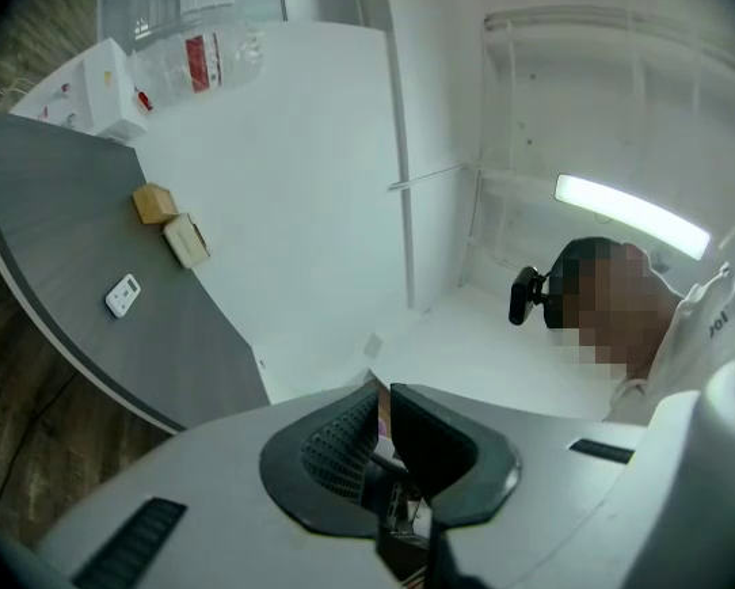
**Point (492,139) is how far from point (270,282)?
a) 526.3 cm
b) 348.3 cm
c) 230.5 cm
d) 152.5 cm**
c

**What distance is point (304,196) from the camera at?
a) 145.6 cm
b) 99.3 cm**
b

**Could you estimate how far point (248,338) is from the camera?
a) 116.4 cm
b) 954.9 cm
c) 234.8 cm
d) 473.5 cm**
a

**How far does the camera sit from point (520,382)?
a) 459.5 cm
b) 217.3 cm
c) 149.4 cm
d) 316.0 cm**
c

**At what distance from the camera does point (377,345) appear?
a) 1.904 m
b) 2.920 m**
a

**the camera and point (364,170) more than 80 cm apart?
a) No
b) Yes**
b

